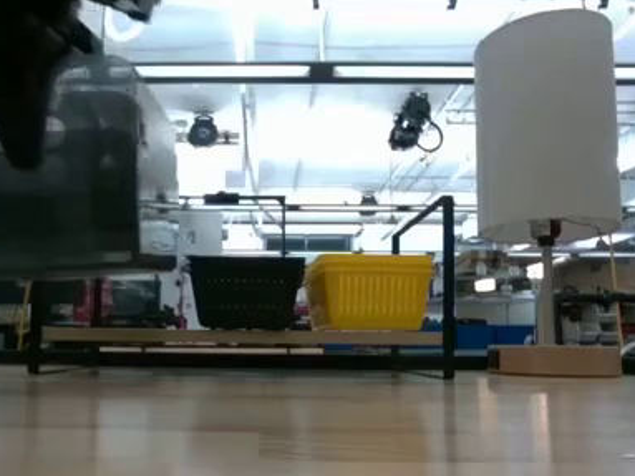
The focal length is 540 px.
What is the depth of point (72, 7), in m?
0.331
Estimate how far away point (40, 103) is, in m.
0.320
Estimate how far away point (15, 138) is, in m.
0.310
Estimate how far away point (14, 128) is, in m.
0.307
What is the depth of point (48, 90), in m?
0.328
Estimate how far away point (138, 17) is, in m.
0.327
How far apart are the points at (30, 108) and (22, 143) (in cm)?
2.0
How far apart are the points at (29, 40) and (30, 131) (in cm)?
5.0
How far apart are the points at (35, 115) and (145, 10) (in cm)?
8.9
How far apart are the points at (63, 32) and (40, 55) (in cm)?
5.8
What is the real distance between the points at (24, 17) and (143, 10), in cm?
6.7
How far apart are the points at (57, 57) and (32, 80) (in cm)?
2.7
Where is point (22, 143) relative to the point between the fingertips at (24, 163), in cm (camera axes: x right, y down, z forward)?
0.3, -0.9, -1.0
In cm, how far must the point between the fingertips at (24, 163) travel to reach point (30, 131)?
2.0
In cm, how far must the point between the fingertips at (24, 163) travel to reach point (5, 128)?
2.2
